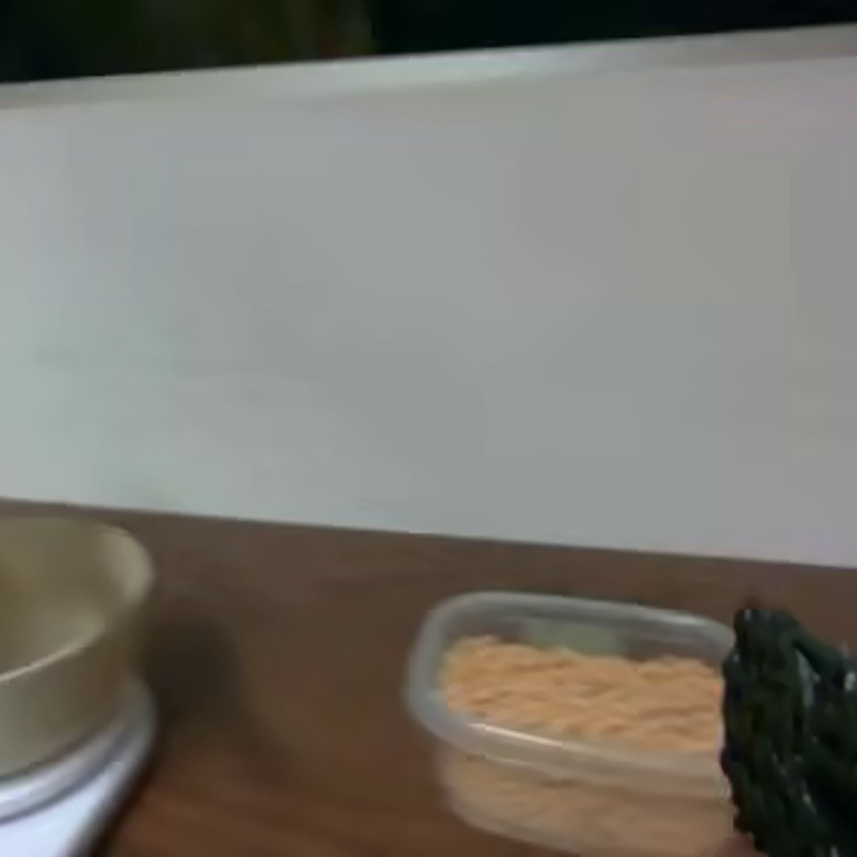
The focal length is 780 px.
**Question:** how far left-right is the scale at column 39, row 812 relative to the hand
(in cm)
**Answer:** Should be 12.9 centimeters left.

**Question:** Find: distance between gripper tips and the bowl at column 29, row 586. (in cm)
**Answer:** About 39.2 centimeters from the bowl at column 29, row 586.

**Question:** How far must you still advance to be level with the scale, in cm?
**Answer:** About 16.6 centimeters along the axis.

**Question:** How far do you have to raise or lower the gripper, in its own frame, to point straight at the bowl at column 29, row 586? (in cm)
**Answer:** The gripper should go 19.8 centimeters down.

